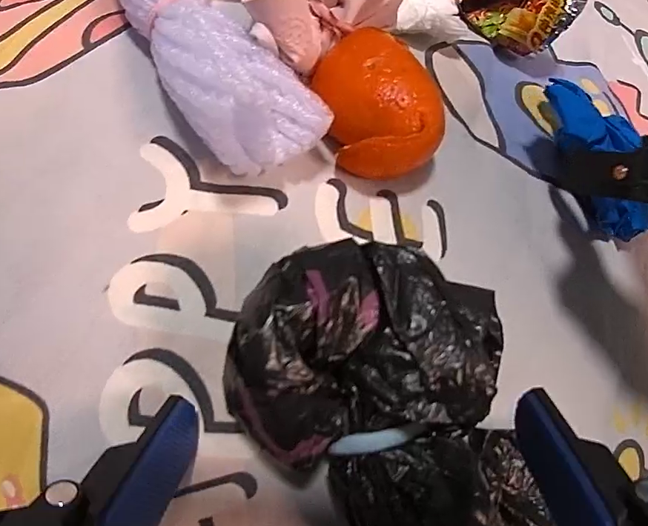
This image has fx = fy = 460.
> How far away from the viewer does the knotted black plastic bag at (377, 405) sit? Measure in millimetres. A rough figure will do. Leave out the unit. Don't guess: give not visible if it isn't shown.
100
